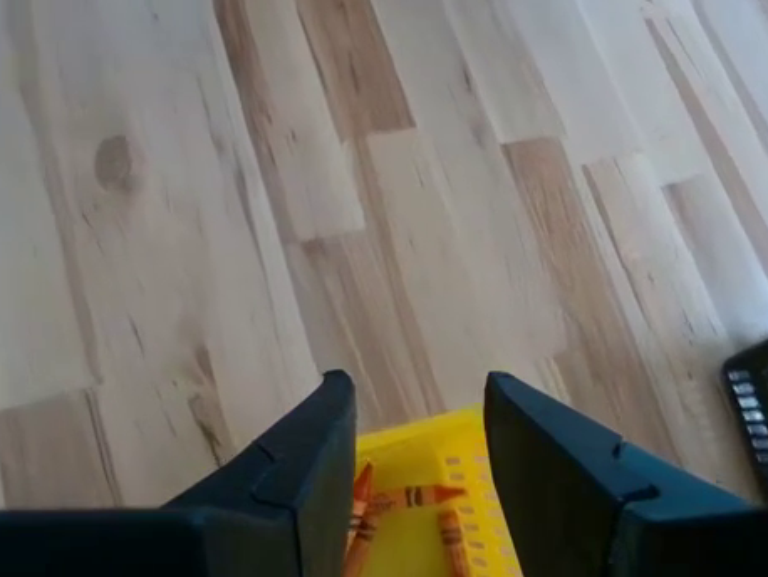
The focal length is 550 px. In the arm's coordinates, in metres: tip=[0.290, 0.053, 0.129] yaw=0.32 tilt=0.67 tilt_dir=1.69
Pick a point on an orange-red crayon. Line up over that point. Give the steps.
Orange-red crayon: at (406, 497)
Going straight down, the gripper lands at: (351, 434)
Gap right in the picture ~ 0.022 m
Gap up in the picture ~ -0.026 m
Picture right, in the arm's axes = (cos(yaw), sin(yaw)) = (cos(0.32), sin(0.32)) = (0.949, 0.315)
Picture up, in the arm's axes = (-sin(yaw), cos(yaw)) = (-0.315, 0.949)
Move = gap right * picture right + gap up * picture up = 0.022 * (0.949, 0.315) + (-0.026) * (-0.315, 0.949) = (0.029, -0.018) m
New position = tip + move = (0.290, 0.053) + (0.029, -0.018) = (0.319, 0.035) m
Distance to move = sqrt(0.029**2 + (-0.018)**2) = 0.034 m
Already lined up (within 0.02 m)? 0.034 >= 0.02, so no
